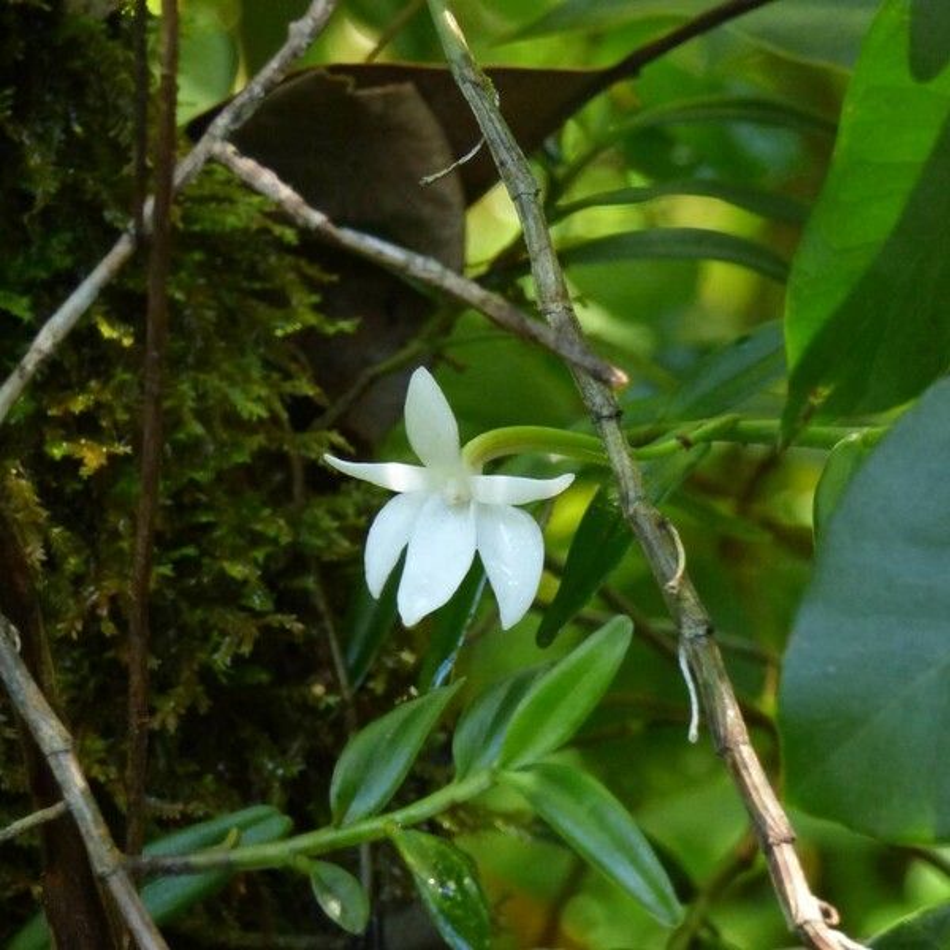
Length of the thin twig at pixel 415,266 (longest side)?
Around 6.9 cm

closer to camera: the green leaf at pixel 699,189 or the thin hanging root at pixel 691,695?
The thin hanging root

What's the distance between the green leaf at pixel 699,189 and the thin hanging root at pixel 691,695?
Around 19.4 cm

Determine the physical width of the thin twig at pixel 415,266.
Around 0.3 cm

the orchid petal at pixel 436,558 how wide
Around 0.9 cm

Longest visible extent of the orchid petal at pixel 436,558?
Around 1.9 cm

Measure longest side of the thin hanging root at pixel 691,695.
Around 1.4 cm

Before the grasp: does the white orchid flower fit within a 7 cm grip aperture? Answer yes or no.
Yes

